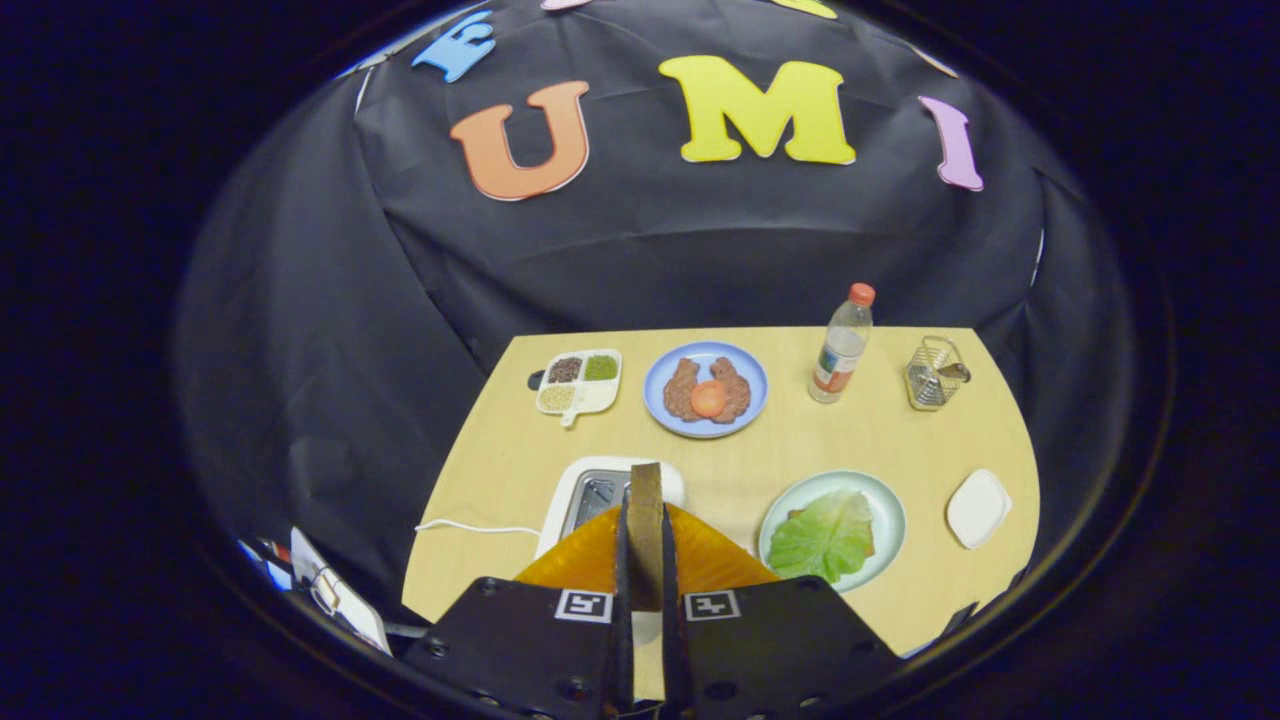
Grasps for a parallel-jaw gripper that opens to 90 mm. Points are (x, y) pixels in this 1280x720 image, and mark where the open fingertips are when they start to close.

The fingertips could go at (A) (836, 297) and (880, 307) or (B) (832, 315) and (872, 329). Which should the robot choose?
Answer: A

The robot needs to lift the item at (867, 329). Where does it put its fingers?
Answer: [[836, 303], [875, 317]]

